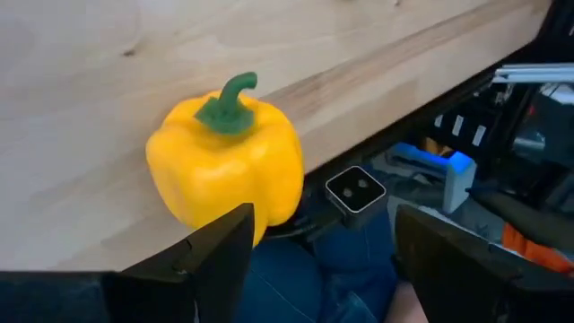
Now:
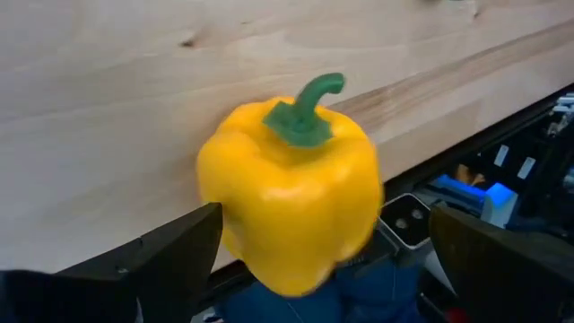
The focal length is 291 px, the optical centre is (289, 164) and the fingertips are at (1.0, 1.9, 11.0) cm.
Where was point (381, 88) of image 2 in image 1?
[315, 76]
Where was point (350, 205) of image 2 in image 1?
[273, 176]
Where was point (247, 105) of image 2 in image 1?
[186, 101]
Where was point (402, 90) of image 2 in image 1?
[336, 75]
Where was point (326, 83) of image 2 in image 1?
[241, 81]
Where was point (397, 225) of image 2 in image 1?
[344, 194]
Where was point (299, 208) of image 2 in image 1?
[227, 183]
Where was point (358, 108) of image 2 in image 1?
[296, 94]
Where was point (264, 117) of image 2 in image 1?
[196, 112]
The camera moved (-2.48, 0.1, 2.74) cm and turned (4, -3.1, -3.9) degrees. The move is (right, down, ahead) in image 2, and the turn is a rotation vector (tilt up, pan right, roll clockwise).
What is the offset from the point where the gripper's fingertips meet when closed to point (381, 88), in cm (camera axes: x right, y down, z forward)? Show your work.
Same point in image 1: (315, 76)
Lens distortion: small
With the camera's turn undone = (315, 76) rotated by (-4, 3.1, 3.9) degrees = (336, 100)
Disparity in x = 336 - 381 = -45 px
Pixels from centre = 336 - 289 = 47 px
Depth = (focal length · move right - pixels from centre · move ahead) / disparity = (291 · (-2.48) - 47 · 2.74) / (-45) = (-721.68 - 128.78) / (-45) = -850.46 / (-45) = 18.9 cm
Right of the camera = (x - centre x) · depth / focal length = (381 - 289) · 18.9 / 291 = 6.0 cm
Down from the camera = (y - centre y) · depth / focal length = (88 - 164) · 18.9 / 291 = -4.9 cm
From the fingertips = (right, down, depth) - fingertips = (6.0, -4.9, 18.9) - (1.0, 1.9, 11.0) = (5.0, -6.8, 7.9) cm
Between the fingers? no
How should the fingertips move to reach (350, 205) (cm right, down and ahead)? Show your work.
Same point in image 1: (273, 176)
Lens distortion: small
With the camera's turn undone = (273, 176) rotated by (-4, 3.1, 3.9) degrees = (287, 196)
Disparity in x = 287 - 350 = -63 px
Pixels from centre = 287 - 289 = -2 px
Depth = (focal length · move right - pixels from centre · move ahead) / disparity = (291 · (-2.48) - (-2) · 2.74) / (-63) = (-721.68 - (-5.48)) / (-63) = -716.2 / (-63) = 11.4 cm
Right of the camera = (x - centre x) · depth / focal length = (350 - 289) · 11.4 / 291 = 2.4 cm
Down from the camera = (y - centre y) · depth / focal length = (205 - 164) · 11.4 / 291 = 1.6 cm
From the fingertips = (right, down, depth) - fingertips = (2.4, 1.6, 11.4) - (1.0, 1.9, 11.0) = (1.4, -0.3, 0.4) cm
Between the fingers? maybe
